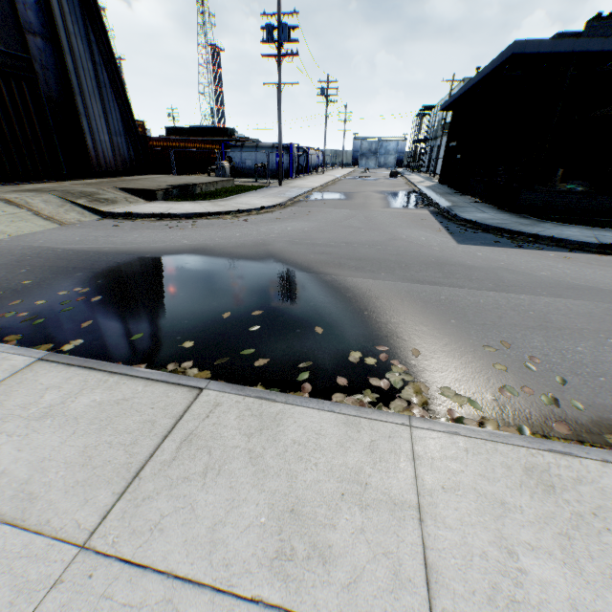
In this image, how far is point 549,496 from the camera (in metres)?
2.04

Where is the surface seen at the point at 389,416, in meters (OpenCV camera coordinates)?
(0.72, 0.95, 2.64)

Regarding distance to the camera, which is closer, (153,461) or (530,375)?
(153,461)

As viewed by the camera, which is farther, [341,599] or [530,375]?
[530,375]

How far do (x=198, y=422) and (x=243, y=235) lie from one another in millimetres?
7380

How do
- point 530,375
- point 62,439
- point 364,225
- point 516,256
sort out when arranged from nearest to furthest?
point 62,439 < point 530,375 < point 516,256 < point 364,225

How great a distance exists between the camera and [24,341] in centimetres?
387

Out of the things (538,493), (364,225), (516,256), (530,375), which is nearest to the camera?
(538,493)

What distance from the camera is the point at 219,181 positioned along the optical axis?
18922mm

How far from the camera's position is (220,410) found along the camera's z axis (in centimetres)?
265

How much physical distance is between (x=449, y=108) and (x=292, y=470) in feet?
100

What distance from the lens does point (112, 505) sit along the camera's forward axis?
1922mm

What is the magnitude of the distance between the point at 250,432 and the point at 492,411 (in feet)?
7.69

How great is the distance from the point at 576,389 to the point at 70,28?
24.0 metres

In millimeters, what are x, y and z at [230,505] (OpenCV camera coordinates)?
(-476, 1264, 1940)

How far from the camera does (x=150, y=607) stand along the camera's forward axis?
1.50m

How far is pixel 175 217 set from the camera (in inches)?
441

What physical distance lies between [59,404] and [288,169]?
96.9 ft

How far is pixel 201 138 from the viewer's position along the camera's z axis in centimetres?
3969

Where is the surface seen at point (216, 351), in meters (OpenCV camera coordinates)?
(-1.11, 0.56, 3.79)

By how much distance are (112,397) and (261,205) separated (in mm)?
11925

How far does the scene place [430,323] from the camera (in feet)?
15.0
